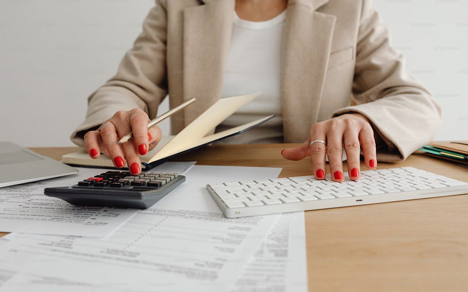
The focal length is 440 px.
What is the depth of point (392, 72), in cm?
76.9
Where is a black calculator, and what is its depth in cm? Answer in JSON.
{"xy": [118, 189], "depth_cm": 39.7}
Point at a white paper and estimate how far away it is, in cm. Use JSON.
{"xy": [208, 176], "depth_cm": 52.3}
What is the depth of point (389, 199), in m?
0.42
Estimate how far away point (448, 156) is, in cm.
57.8
